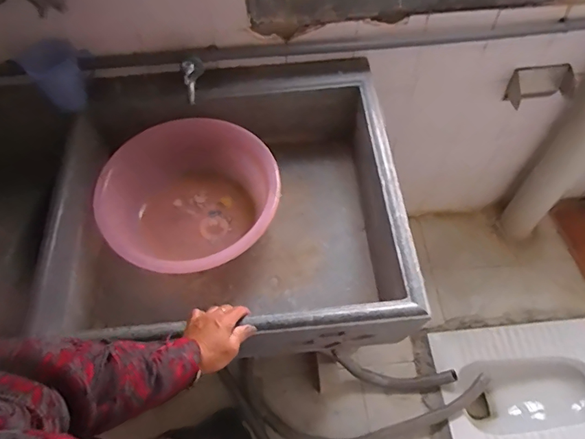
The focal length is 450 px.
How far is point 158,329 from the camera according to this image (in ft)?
2.341

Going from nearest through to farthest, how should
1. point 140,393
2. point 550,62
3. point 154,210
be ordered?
point 140,393 → point 154,210 → point 550,62

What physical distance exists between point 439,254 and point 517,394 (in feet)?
1.685

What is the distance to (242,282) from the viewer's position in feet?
3.076

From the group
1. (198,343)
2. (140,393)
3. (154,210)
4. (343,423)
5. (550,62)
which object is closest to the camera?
(140,393)

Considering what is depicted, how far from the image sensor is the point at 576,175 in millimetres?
1387

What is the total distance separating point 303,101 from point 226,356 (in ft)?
1.982

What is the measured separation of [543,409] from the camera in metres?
1.396

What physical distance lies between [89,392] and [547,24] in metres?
1.121

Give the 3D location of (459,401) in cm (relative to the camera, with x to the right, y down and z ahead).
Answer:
(48.9, 53.4, 132.2)

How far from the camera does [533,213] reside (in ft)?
5.028

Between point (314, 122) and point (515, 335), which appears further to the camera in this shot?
point (515, 335)

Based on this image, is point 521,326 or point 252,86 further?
point 521,326

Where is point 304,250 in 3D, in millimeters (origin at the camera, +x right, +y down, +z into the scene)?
(26, 66, 973)

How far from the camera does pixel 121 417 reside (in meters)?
0.494

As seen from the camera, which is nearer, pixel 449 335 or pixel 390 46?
pixel 390 46

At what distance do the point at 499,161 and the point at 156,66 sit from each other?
109.4cm

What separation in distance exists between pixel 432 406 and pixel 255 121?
97.6cm

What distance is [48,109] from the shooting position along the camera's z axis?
3.482ft

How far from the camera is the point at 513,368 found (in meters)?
1.411

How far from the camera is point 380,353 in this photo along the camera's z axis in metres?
1.455

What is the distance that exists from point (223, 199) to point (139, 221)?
0.655 ft

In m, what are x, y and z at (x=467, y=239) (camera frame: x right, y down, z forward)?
(0.633, 0.071, 1.637)
